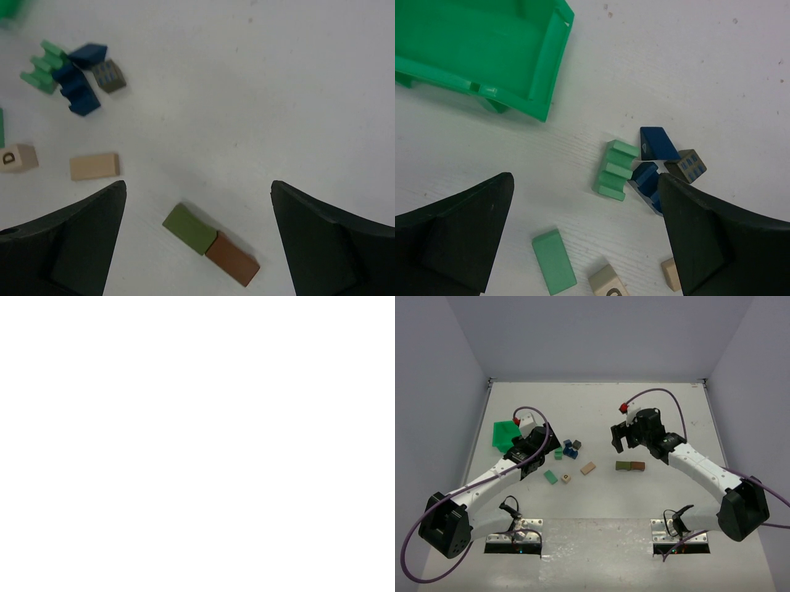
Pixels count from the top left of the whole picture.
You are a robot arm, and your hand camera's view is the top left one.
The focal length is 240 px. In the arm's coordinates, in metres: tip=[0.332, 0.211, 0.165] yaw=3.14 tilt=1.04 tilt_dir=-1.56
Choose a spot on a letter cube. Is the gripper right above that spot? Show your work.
Letter cube: pixel (17, 158)
Where the gripper would land: (205, 185)
Offset right in the image ~ -0.230 m
Offset up in the image ~ 0.033 m
Image right, in the arm's axes = (cos(yaw), sin(yaw)) = (cos(3.14), sin(3.14)) = (-1.000, 0.002)
Image up, in the arm's axes = (-sin(yaw), cos(yaw)) = (-0.002, -1.000)
Move = offset right * image right + offset up * image up = -0.230 * (-1.000, 0.002) + 0.033 * (-0.002, -1.000) = (0.230, -0.033) m
New position = tip + move = (0.332, 0.211) + (0.230, -0.033) = (0.562, 0.178) m
Length of the move = sqrt(0.230**2 + (-0.033)**2) = 0.232 m
Lined up (within 0.02 m)? 0.232 >= 0.02, so no
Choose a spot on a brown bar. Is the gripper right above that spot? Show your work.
Brown bar: pixel (231, 261)
Where the gripper would land: (205, 185)
Offset right in the image ~ 0.029 m
Offset up in the image ~ -0.085 m
Image right, in the arm's axes = (cos(yaw), sin(yaw)) = (cos(3.14), sin(3.14)) = (-1.000, 0.002)
Image up, in the arm's axes = (-sin(yaw), cos(yaw)) = (-0.002, -1.000)
Move = offset right * image right + offset up * image up = 0.029 * (-1.000, 0.002) + (-0.085) * (-0.002, -1.000) = (-0.029, 0.085) m
New position = tip + move = (0.332, 0.211) + (-0.029, 0.085) = (0.303, 0.296) m
Length of the move = sqrt((-0.029)**2 + 0.085**2) = 0.090 m
Lined up (within 0.02 m)? 0.090 >= 0.02, so no
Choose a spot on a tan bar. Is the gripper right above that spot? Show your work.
Tan bar: pixel (94, 165)
Where the gripper would land: (205, 185)
Offset right in the image ~ -0.140 m
Offset up in the image ~ 0.025 m
Image right, in the arm's axes = (cos(yaw), sin(yaw)) = (cos(3.14), sin(3.14)) = (-1.000, 0.002)
Image up, in the arm's axes = (-sin(yaw), cos(yaw)) = (-0.002, -1.000)
Move = offset right * image right + offset up * image up = -0.140 * (-1.000, 0.002) + 0.025 * (-0.002, -1.000) = (0.140, -0.025) m
New position = tip + move = (0.332, 0.211) + (0.140, -0.025) = (0.472, 0.186) m
Length of the move = sqrt(0.140**2 + (-0.025)**2) = 0.142 m
Lined up (within 0.02 m)? 0.142 >= 0.02, so no
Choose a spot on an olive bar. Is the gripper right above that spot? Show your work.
Olive bar: pixel (189, 228)
Where the gripper would land: (205, 185)
Offset right in the image ~ -0.018 m
Offset up in the image ~ -0.049 m
Image right, in the arm's axes = (cos(yaw), sin(yaw)) = (cos(3.14), sin(3.14)) = (-1.000, 0.002)
Image up, in the arm's axes = (-sin(yaw), cos(yaw)) = (-0.002, -1.000)
Move = offset right * image right + offset up * image up = -0.018 * (-1.000, 0.002) + (-0.049) * (-0.002, -1.000) = (0.018, 0.049) m
New position = tip + move = (0.332, 0.211) + (0.018, 0.049) = (0.350, 0.260) m
Length of the move = sqrt(0.018**2 + 0.049**2) = 0.052 m
Lined up (within 0.02 m)? 0.052 >= 0.02, so no
